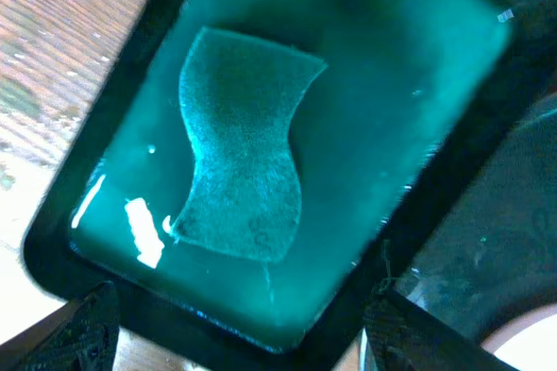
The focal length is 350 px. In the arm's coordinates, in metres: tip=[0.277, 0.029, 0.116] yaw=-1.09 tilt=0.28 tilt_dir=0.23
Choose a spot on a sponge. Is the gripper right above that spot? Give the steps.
Sponge: at (240, 163)
Where the gripper would land: (228, 208)
Gap right in the image ≈ 0.007 m
Gap up in the image ≈ 0.026 m
Image right, in the arm's axes = (cos(yaw), sin(yaw)) = (cos(-1.09), sin(-1.09)) = (0.462, -0.887)
Image up, in the arm's axes = (-sin(yaw), cos(yaw)) = (0.887, 0.462)
Move = gap right × image right + gap up × image up = 0.007 × (0.462, -0.887) + 0.026 × (0.887, 0.462) = (0.026, 0.006) m
New position = tip + move = (0.277, 0.029) + (0.026, 0.006) = (0.303, 0.035) m
Length of the move = √(0.026² + 0.006²) = 0.027 m
Lined up (within 0.02 m)? 0.027 ≥ 0.02, so no
